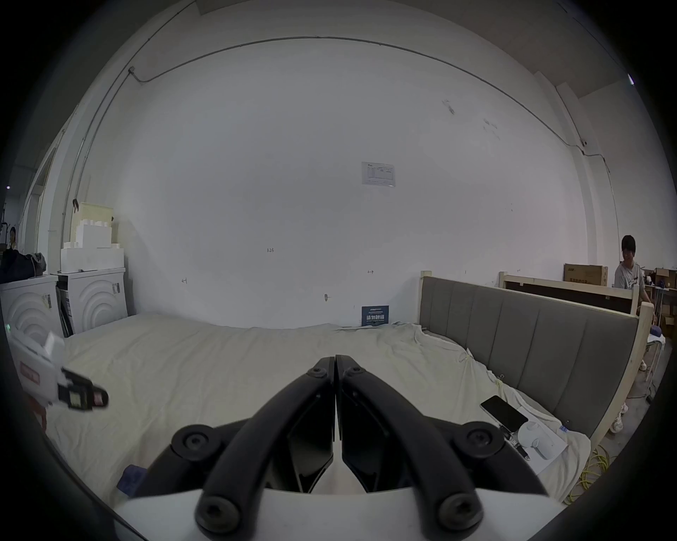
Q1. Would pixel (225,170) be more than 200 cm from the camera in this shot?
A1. Nope.

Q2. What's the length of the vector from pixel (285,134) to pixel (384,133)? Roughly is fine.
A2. 68 cm.

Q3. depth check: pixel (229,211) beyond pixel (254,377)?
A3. Yep.

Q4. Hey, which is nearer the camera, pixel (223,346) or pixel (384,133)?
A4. Pixel (223,346).

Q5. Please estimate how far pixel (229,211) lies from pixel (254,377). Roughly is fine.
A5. 100 cm.

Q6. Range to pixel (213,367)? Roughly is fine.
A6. 59 cm.

